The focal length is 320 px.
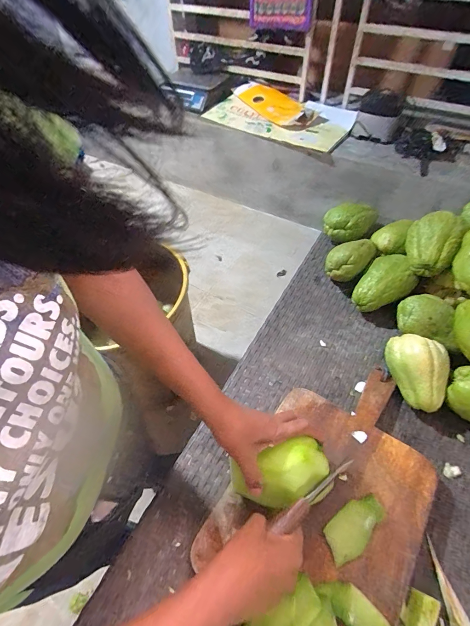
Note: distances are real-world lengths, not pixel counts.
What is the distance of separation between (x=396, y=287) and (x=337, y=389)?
0.23 m

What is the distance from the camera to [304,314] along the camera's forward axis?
2.146 ft

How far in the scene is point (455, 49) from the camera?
144.5 cm

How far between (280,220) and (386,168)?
62.8 cm

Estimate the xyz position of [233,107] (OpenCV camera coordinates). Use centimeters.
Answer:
(-0.9, -108.8, 170.9)

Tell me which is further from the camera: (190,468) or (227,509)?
(190,468)

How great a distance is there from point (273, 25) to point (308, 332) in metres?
1.72

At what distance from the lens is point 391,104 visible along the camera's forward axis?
143.5 centimetres

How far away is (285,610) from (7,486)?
36.3 cm

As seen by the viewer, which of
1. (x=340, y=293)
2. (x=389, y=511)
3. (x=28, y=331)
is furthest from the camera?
(x=340, y=293)

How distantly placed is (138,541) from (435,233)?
2.201ft

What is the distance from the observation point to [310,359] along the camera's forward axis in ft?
1.96

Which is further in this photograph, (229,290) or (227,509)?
(229,290)

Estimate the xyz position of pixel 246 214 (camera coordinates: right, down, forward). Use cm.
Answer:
(7.1, -59.8, 195.3)

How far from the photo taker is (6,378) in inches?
6.09

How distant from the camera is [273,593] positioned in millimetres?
313

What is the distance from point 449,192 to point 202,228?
3.959ft

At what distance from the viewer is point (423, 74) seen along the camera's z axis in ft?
4.69

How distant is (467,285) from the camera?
0.50 metres

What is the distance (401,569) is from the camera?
0.39m

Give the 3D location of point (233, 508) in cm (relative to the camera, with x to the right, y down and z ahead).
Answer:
(-0.2, 26.6, 43.9)

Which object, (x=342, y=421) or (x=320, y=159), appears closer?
(x=342, y=421)

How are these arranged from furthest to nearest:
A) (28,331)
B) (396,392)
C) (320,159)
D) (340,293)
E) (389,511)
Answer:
(320,159) → (340,293) → (396,392) → (389,511) → (28,331)
